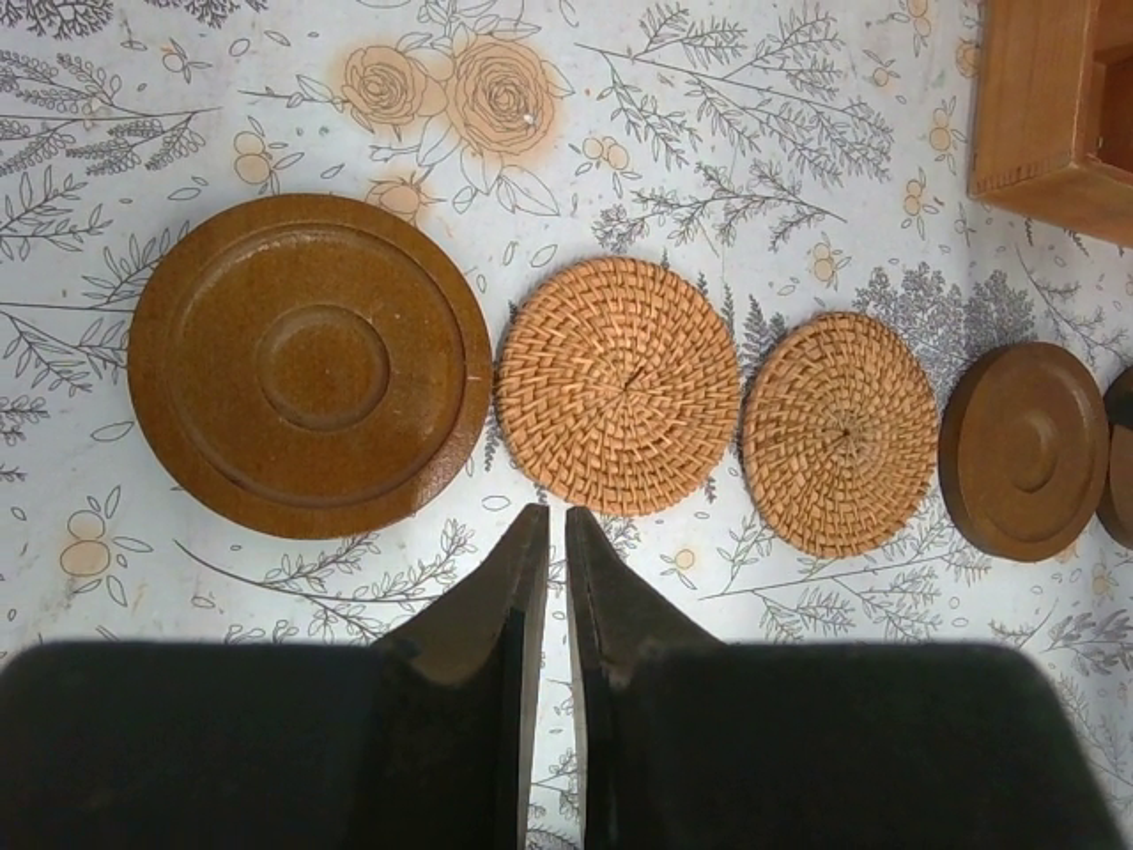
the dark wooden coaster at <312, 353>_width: 10.8 cm
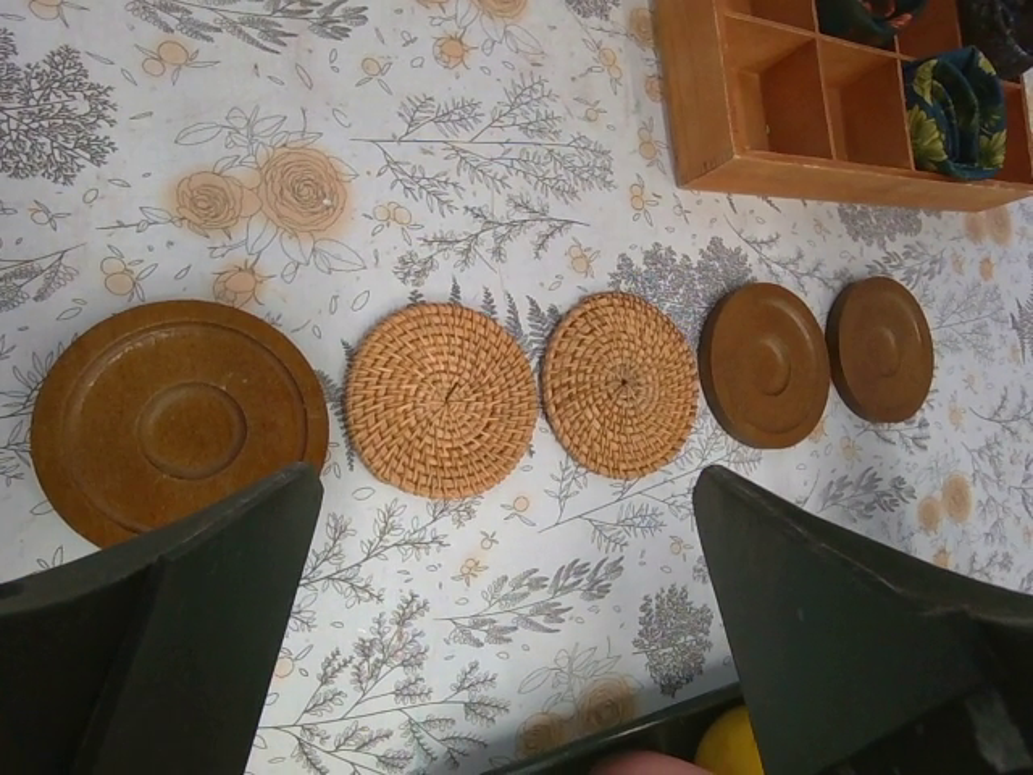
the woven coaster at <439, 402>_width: 9.6 cm
